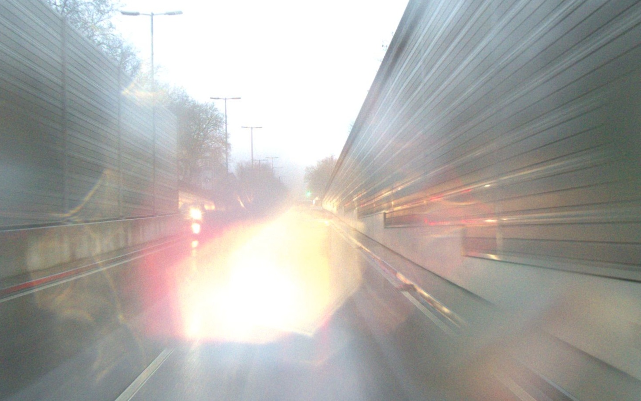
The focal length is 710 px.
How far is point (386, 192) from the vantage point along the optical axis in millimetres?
24161

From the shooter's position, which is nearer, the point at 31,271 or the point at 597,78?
the point at 597,78

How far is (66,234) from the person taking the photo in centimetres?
1623

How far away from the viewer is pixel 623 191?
6.16 metres

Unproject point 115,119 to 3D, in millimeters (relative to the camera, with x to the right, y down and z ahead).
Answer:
(-6103, -2285, 21159)

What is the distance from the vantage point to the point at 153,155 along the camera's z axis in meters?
26.2

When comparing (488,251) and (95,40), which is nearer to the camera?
(488,251)

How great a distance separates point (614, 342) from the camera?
6.34 metres

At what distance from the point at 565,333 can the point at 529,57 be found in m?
3.15

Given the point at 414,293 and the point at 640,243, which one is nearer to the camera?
the point at 640,243

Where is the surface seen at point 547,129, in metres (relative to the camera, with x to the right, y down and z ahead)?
(2.54, -0.76, 8.03)

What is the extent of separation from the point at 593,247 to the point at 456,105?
6.34m

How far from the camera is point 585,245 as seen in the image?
7.02 m

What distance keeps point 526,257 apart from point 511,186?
105cm

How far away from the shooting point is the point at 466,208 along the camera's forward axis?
12.1m

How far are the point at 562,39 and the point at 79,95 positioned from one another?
13448 mm

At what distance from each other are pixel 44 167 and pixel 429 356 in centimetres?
1095

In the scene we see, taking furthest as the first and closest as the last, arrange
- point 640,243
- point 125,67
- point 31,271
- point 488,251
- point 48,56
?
point 125,67 > point 48,56 > point 31,271 > point 488,251 > point 640,243

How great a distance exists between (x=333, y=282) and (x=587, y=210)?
59.0 ft

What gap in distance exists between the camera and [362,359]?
23.8ft

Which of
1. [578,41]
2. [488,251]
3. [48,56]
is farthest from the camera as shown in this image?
[48,56]

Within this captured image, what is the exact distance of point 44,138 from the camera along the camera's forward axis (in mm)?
15386

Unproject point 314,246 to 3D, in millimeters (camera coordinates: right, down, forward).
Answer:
(-187, 1497, 24676)
